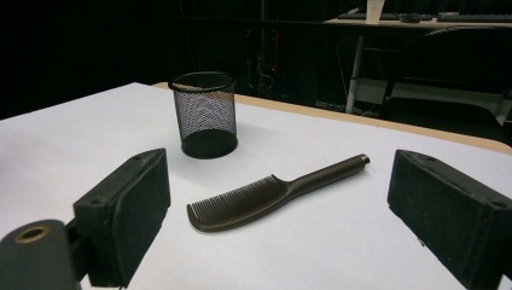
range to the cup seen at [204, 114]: 13 inches.
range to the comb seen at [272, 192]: 11 inches.
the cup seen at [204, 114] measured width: 3 inches.
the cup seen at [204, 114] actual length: 5 inches.
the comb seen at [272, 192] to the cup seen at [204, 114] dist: 5 inches.
